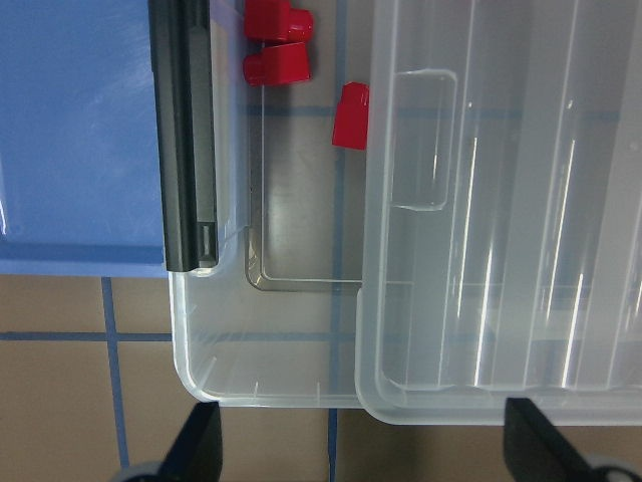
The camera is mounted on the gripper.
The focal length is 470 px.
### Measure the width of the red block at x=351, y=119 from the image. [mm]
28

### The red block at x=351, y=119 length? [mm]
59

